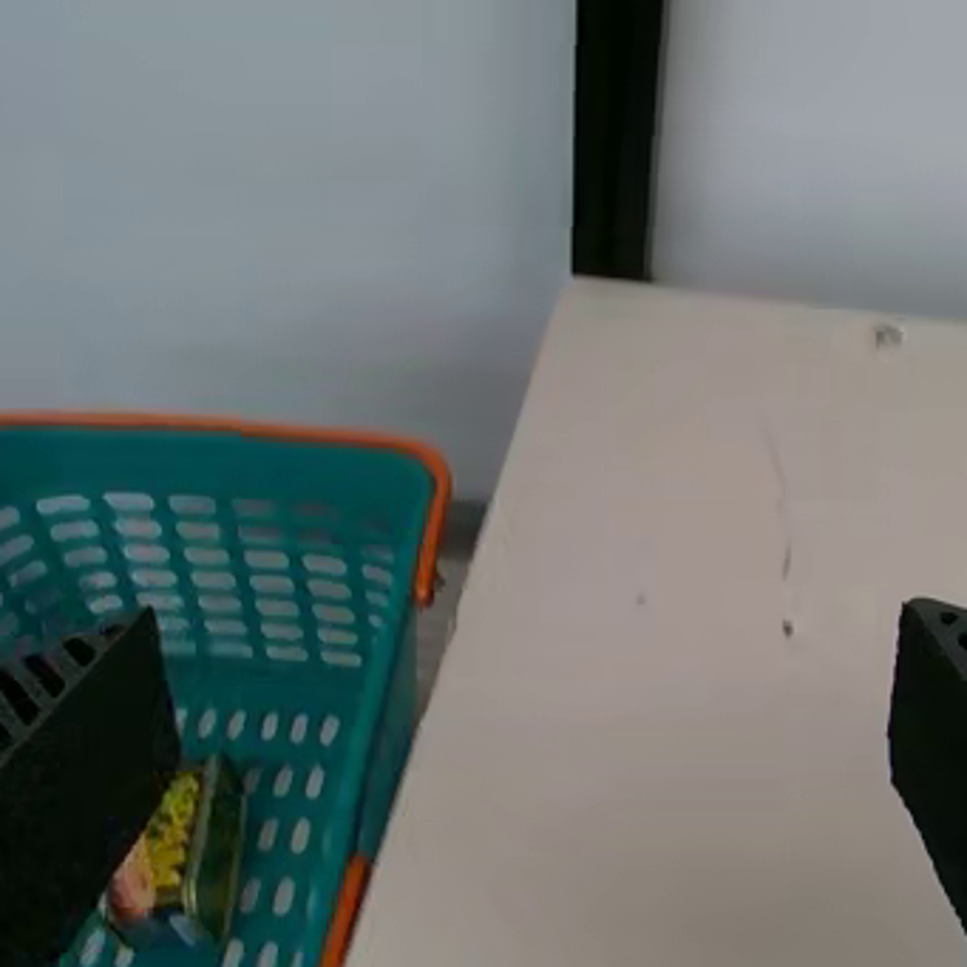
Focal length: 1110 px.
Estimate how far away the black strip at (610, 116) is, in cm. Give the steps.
Actual span ≈ 3.8 cm
Opposite edges: (577, 116), (656, 117)
Span in the image = √((656 - 577)² + (117 - 116)²) = 79 px
Distance from the camera = focal length × actual span / span in the image = 1110 × 3.8 / 79 = 53.4 cm
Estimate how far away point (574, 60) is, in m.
0.549
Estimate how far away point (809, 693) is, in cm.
41.9
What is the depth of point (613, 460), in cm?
49.7
